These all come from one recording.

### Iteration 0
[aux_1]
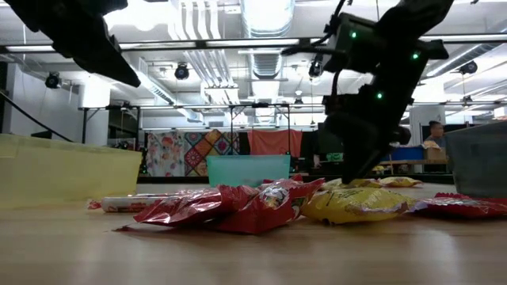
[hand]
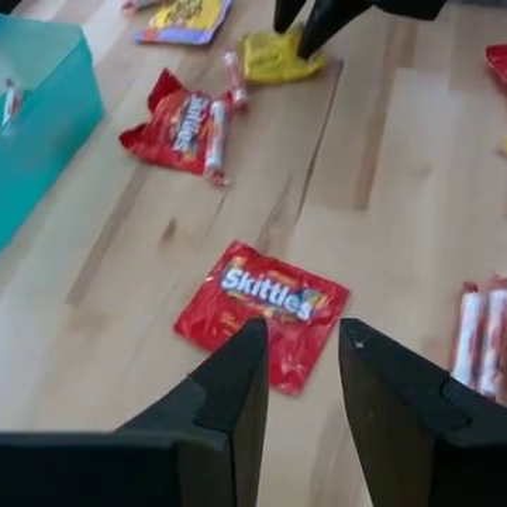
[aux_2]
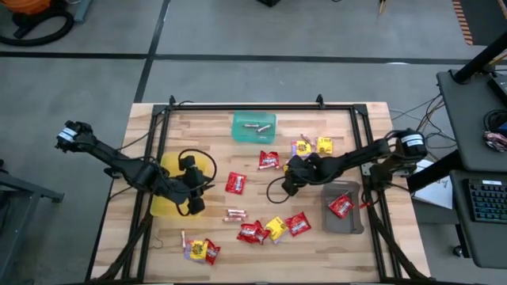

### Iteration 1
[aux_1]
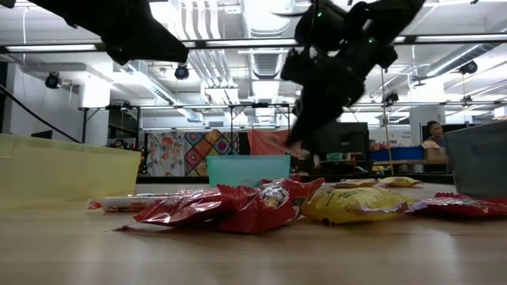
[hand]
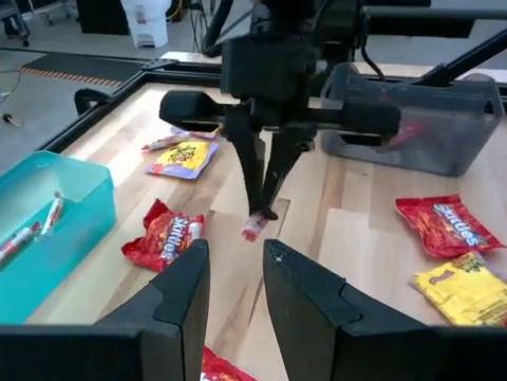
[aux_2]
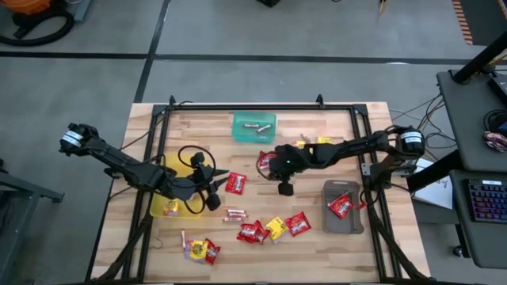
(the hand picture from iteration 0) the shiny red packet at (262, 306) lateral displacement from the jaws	1.1 centimetres to the left
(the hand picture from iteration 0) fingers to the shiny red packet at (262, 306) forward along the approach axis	15.0 centimetres
